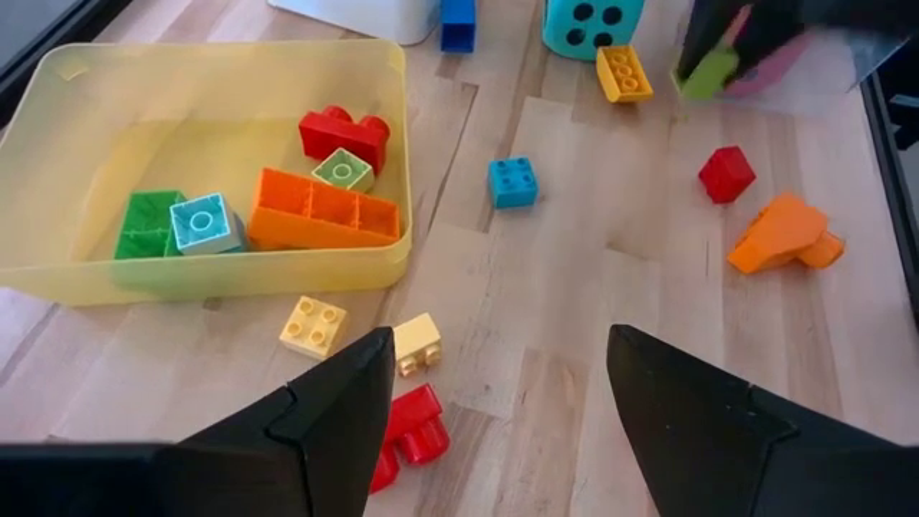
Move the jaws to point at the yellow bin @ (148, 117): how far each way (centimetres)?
left by 27.4, up by 3.9
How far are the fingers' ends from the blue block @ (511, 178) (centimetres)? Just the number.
26.1
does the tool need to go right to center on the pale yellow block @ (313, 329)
no
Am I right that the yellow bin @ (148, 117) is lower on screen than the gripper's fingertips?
no
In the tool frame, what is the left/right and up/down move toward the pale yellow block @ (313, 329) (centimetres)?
left by 10.4, down by 8.2
